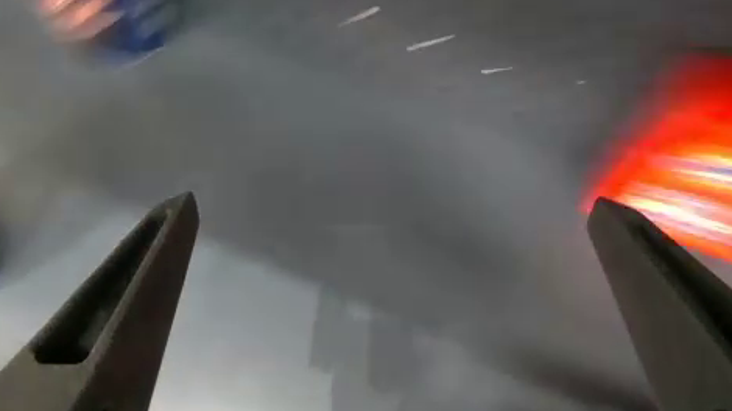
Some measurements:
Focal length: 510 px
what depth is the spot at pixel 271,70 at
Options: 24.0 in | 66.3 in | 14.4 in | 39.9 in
14.4 in
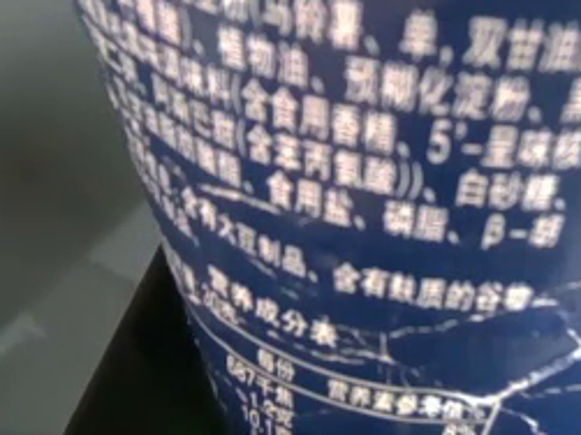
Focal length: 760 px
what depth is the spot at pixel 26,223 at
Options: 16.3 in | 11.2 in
11.2 in
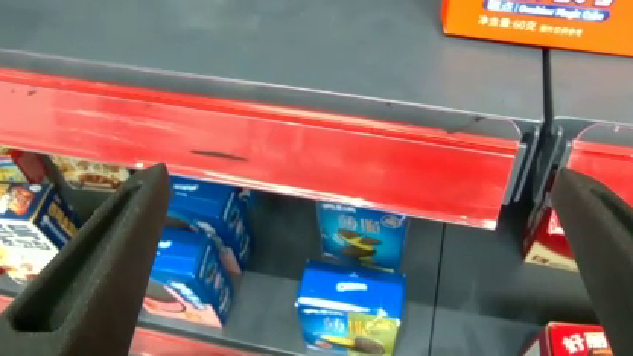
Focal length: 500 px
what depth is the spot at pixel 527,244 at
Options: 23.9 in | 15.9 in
23.9 in
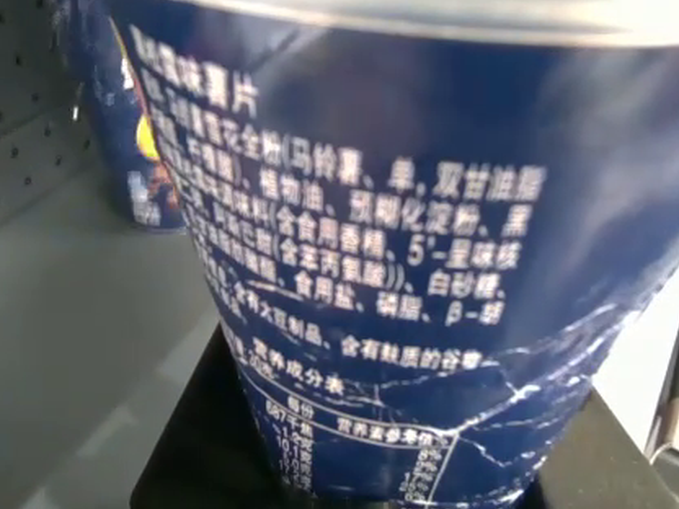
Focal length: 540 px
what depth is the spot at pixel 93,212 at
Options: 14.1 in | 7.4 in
14.1 in
